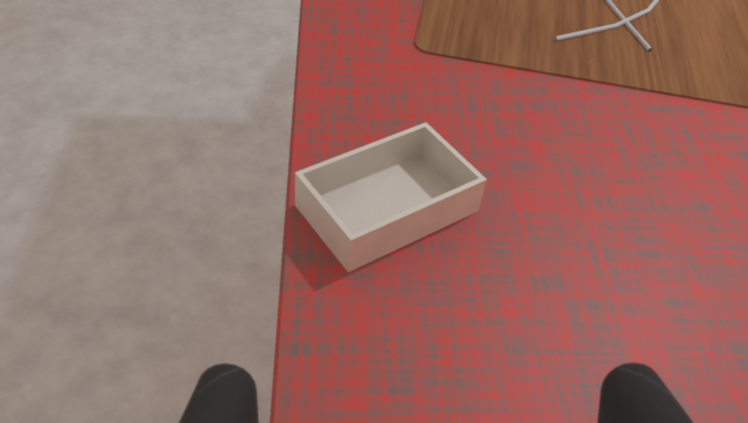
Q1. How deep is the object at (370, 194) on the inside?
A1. 2 cm

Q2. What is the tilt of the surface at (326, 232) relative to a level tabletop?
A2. 90°

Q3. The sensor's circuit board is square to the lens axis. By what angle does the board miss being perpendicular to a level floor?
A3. 46°

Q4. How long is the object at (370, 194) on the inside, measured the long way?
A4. 8 cm

